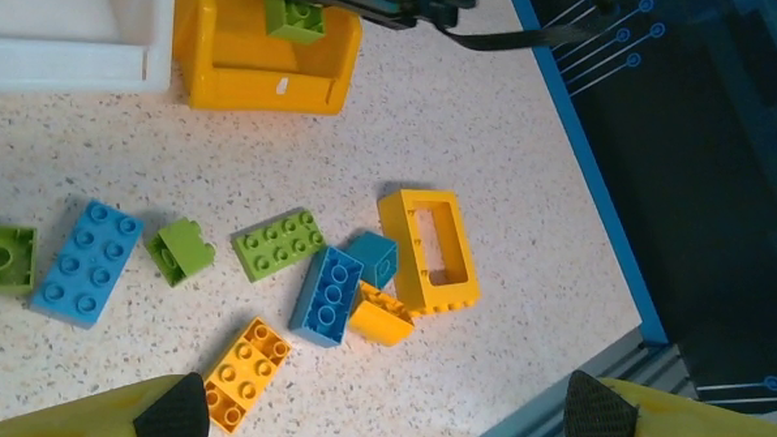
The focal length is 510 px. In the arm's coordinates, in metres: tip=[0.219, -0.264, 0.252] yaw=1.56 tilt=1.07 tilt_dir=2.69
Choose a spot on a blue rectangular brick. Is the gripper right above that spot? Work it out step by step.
Blue rectangular brick: at (376, 251)
Going straight down, the gripper lands at: (111, 433)
Gap right in the picture ≈ 0.151 m
Gap up in the picture ≈ 0.132 m
Picture right, in the arm's axes = (cos(yaw), sin(yaw)) = (cos(1.56), sin(1.56)) = (0.011, 1.000)
Picture up, in the arm's axes = (-sin(yaw), cos(yaw)) = (-1.000, 0.011)
Move = gap right * picture right + gap up * picture up = 0.151 * (0.011, 1.000) + 0.132 * (-1.000, 0.011) = (-0.130, 0.152) m
Target = tip + move = (0.219, -0.264) + (-0.130, 0.152) = (0.089, -0.112) m
Length of the move = sqrt((-0.130)^2 + 0.152^2) = 0.200 m
Lined up (within 0.02 m)? 0.200 >= 0.02, so no
